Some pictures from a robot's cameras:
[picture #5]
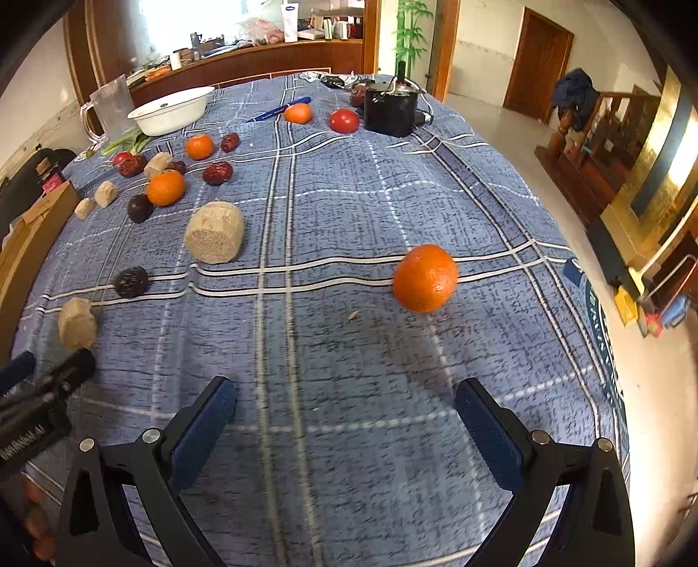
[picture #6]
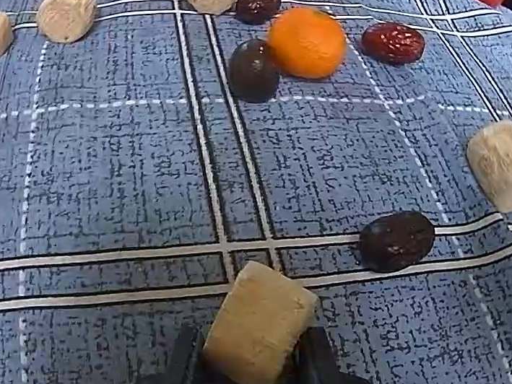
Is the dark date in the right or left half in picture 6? right
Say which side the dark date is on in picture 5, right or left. left
